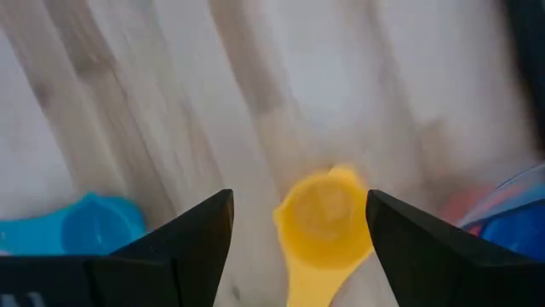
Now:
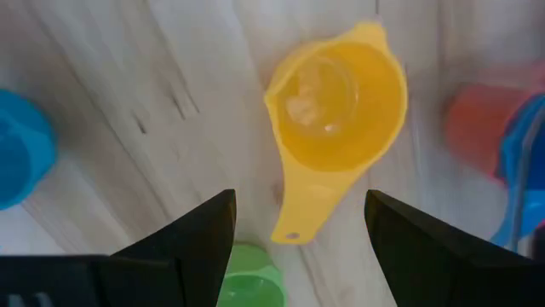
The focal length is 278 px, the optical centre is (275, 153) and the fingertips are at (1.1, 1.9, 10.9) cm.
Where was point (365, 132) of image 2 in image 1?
[357, 239]
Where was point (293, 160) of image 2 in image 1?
[298, 261]
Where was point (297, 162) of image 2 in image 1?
[302, 263]
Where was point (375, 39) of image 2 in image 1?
[348, 178]
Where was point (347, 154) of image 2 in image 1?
[342, 256]
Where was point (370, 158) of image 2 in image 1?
[358, 259]
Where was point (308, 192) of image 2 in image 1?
[310, 286]
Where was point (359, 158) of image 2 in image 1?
[351, 259]
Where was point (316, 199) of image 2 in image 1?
[317, 292]
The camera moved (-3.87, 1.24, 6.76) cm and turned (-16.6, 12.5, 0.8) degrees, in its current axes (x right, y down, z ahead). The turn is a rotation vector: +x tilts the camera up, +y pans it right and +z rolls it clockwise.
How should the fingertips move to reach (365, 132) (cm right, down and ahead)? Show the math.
Same point in image 1: (357, 239)
Lens distortion: small
With the camera's turn undone = (357, 239) rotated by (16.6, -12.5, -0.8) degrees = (292, 153)
Disparity in x = 292 − 365 = -73 px
Pixels from centre = 292 − 275 = 17 px
Depth = (focal length × move right − pixels from centre × move ahead) / disparity = (278 × (-3.87) − 17 × 6.76) / (-73) = (-1075.86 − 114.92) / (-73) = -1190.78 / (-73) = 16.3 cm
Right of the camera = (x − centre x) × depth / focal length = (365 − 275) × 16.3 / 278 = 5.3 cm
Down from the camera = (y − centre y) × depth / focal length = (132 − 153) × 16.3 / 278 = -1.2 cm
From the fingertips = (right, down, depth) − fingertips = (5.3, -1.2, 16.3) − (1.1, 1.9, 10.9) = (4.2, -3.1, 5.4) cm
Between the fingers? no
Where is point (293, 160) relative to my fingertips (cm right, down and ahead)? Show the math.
Same point in image 1: (298, 261)
Lens distortion: small
With the camera's turn undone = (298, 261) rotated by (16.6, -12.5, -0.8) degrees = (238, 176)
Disparity in x = 238 − 293 = -55 px
Pixels from centre = 238 − 275 = -37 px
Depth = (focal length × move right − pixels from centre × move ahead) / disparity = (278 × (-3.87) − (-37) × 6.76) / (-55) = (-1075.86 − (-250.12)) / (-55) = -825.74 / (-55) = 15.0 cm
Right of the camera = (x − centre x) × depth / focal length = (293 − 275) × 15.0 / 278 = 1.0 cm
Down from the camera = (y − centre y) × depth / focal length = (160 − 153) × 15.0 / 278 = 0.4 cm
From the fingertips = (right, down, depth) − fingertips = (1.0, 0.4, 15.0) − (1.1, 1.9, 10.9) = (-0.1, -1.5, 4.1) cm
Between the fingers? no
